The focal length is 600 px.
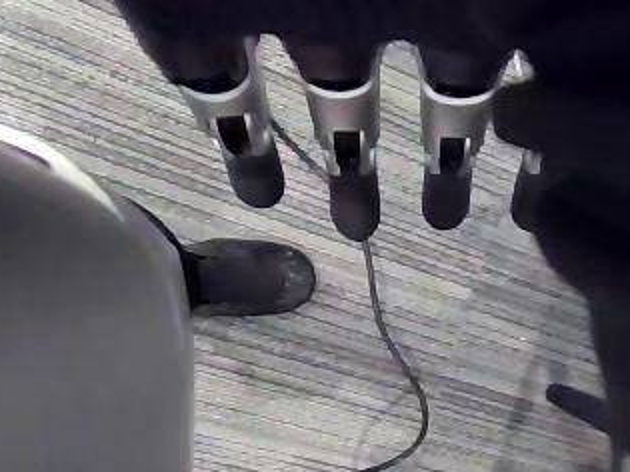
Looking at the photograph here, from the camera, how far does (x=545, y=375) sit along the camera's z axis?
590mm

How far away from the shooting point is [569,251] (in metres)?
0.077

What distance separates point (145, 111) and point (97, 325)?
1.403 feet

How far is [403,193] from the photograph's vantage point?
579mm

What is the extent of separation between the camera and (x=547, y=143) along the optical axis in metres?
0.074

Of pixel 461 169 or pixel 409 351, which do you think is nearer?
pixel 461 169

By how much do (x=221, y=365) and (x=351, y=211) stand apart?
0.412 m

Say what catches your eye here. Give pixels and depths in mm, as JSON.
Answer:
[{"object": "grey striped floor", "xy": [365, 409], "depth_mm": 578}]

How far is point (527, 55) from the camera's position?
0.070 metres

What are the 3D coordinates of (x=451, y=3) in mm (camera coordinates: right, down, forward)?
(17, -29, 78)

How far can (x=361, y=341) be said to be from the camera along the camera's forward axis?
0.577 metres

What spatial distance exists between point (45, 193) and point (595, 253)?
138 mm

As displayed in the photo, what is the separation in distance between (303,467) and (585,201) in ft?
1.812

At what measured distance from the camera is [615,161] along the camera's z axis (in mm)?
65

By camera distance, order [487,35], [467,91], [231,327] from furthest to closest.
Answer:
[231,327] > [467,91] > [487,35]

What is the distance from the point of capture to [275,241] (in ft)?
1.864

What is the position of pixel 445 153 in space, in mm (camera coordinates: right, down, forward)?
(32, -20, 147)

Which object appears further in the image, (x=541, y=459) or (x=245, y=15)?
(x=541, y=459)
